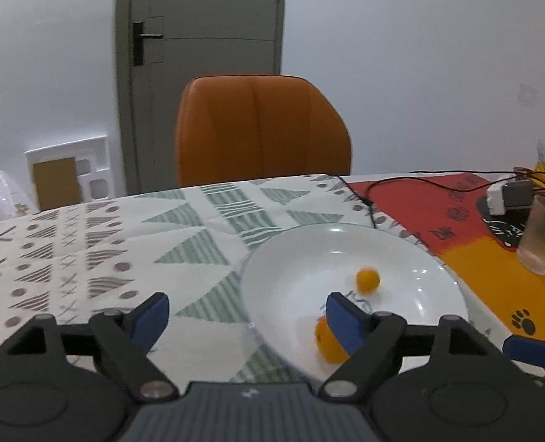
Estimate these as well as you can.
From the camera's viewpoint, the closer of the spot at [243, 89] and the spot at [169, 141] is the spot at [243, 89].
Relative to the camera, the spot at [460, 20] sits at a depth of 64.3 centimetres.
Looking through the camera, the spot at [308, 49] is about 136.1 centimetres away.
Measured from the camera, the spot at [21, 254] is 29.6 centimetres away.
Between the spot at [6, 95] and the spot at [354, 441], the object deeper in the scene is the spot at [6, 95].
The distance of the spot at [243, 89] from the spot at [169, 141] is about 95.9 centimetres.
The real-world distance between the spot at [354, 441] and the spot at [6, 95] is approximately 176.5 centimetres.
